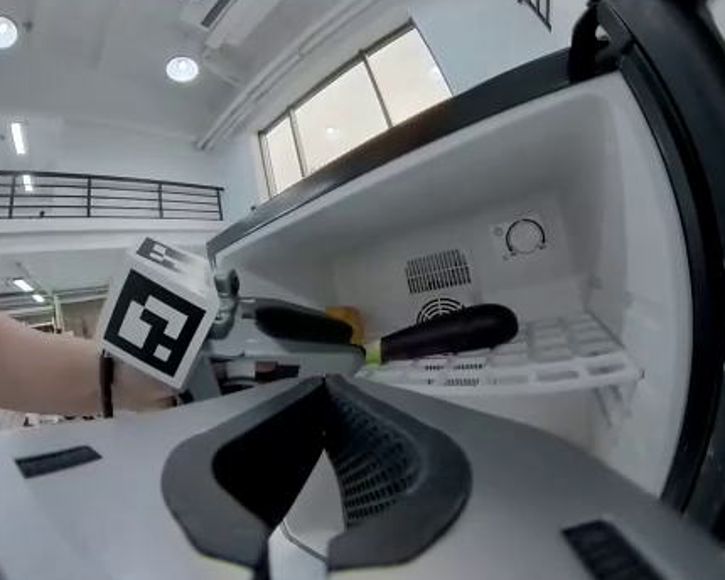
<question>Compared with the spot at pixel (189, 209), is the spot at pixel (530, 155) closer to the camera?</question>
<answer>yes</answer>
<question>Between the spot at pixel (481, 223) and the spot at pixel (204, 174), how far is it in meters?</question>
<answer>~5.43 metres</answer>
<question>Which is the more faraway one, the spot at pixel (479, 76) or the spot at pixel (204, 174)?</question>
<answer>the spot at pixel (204, 174)</answer>
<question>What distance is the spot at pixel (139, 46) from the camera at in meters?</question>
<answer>~1.86 metres</answer>
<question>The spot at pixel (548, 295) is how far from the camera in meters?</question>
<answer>~0.28 metres</answer>
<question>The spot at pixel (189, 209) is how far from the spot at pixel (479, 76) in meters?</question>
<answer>~4.92 metres</answer>
